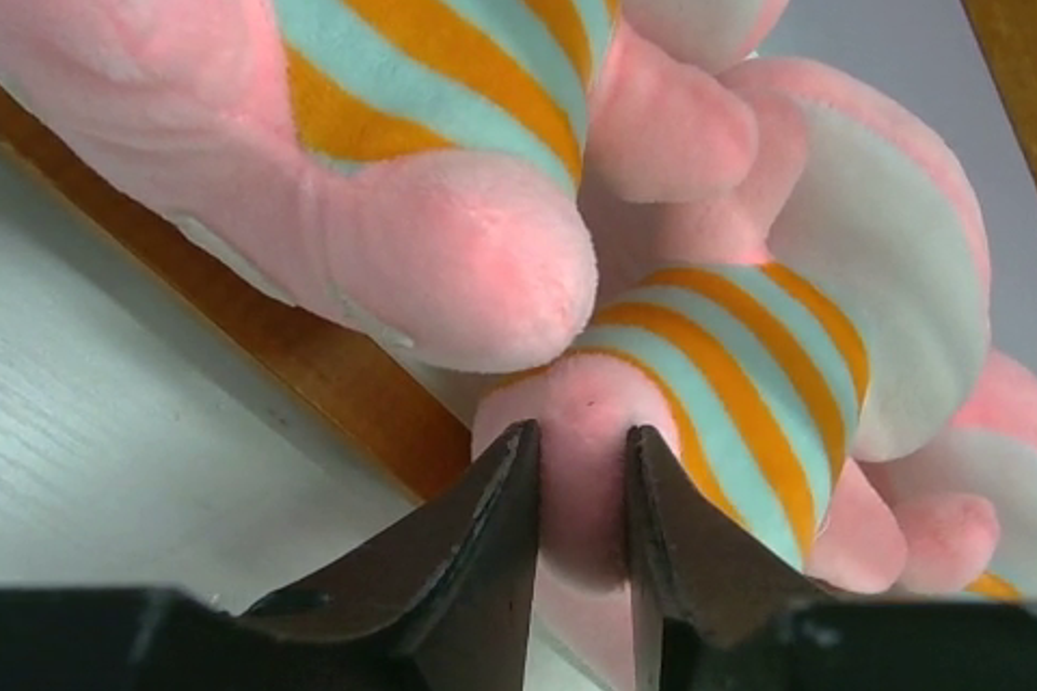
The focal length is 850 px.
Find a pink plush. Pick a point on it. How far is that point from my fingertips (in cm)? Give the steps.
Where the fingertips would meet: at (586, 440), depth ≈ 14.9 cm
Pink plush: at (340, 39), depth ≈ 11.9 cm
Ahead = object depth - fingertip depth = 11.9 - 14.9 = -3.0 cm
Right of the fingertips ≈ -3.4 cm
Down from the fingertips ≈ -6.0 cm
Distance = √(ahead² + right² + down²) = √((-3.0)² + (-3.4)² + (-6.0)²) = 7.5 cm
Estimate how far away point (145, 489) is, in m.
0.167
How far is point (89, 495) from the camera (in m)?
0.160
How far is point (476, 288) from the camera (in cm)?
11.2
